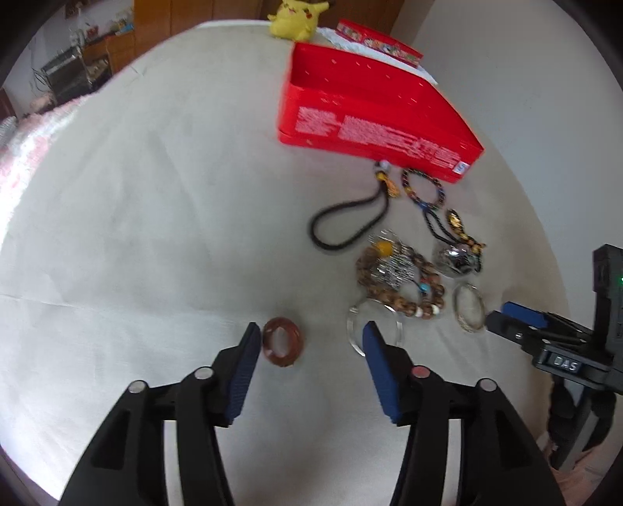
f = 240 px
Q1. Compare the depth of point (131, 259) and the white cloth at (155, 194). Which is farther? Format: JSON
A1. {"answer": "white cloth at (155, 194)"}

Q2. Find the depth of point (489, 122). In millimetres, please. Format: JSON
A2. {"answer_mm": 746}

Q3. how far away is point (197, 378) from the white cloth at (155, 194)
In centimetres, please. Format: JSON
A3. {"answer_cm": 17.1}

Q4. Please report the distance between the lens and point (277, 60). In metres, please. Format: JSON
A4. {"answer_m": 0.338}

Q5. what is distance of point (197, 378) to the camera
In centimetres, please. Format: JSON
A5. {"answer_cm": 6.9}

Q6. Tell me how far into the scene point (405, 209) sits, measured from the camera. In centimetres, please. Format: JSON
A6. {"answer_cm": 22.4}

